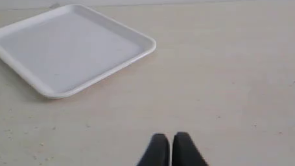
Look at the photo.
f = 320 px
From the hand's current position, the tray at (70, 47) is to the left.
The tray at (70, 47) has a depth from the camera of 53cm.
